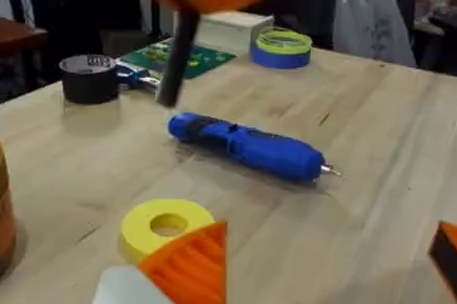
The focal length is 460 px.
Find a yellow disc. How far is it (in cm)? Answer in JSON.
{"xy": [165, 223], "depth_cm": 45.1}
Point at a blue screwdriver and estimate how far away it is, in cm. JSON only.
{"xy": [251, 145], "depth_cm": 53.4}
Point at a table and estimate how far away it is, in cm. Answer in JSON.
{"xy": [413, 145], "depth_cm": 62.5}
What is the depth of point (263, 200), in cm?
50.0
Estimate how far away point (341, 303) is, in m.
0.382
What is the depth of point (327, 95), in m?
0.757
